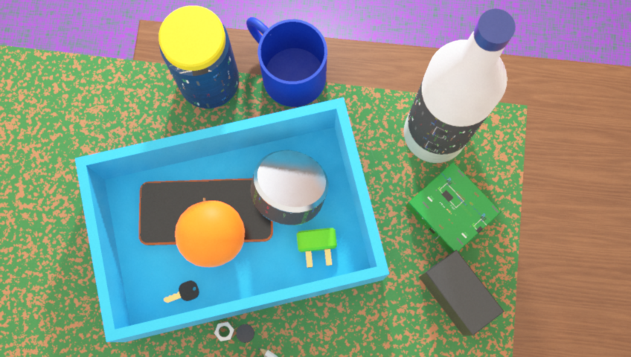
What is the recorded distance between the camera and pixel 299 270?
32.94 inches

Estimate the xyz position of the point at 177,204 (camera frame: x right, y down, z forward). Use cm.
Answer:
(-16.0, 3.1, 84.5)

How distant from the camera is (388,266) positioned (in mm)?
841

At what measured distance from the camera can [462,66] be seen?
64.6cm

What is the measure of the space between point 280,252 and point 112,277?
18.7cm

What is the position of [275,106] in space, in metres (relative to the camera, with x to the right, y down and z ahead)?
(-0.048, -0.087, 0.883)

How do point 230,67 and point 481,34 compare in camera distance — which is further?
point 230,67

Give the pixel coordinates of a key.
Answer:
[184, 292]

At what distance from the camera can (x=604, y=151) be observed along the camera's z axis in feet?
2.863

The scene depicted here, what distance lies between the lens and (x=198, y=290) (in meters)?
0.828

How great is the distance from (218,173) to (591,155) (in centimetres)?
44.4

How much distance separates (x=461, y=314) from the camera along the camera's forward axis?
774mm

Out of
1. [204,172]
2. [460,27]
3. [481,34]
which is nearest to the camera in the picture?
[481,34]

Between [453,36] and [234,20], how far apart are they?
0.475 meters

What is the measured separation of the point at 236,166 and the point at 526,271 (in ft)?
1.174

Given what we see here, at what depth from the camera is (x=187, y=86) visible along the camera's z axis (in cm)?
80.8

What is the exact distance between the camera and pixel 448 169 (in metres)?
0.839

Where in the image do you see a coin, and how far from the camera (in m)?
[245, 333], 0.822 m

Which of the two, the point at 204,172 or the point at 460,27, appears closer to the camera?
the point at 204,172
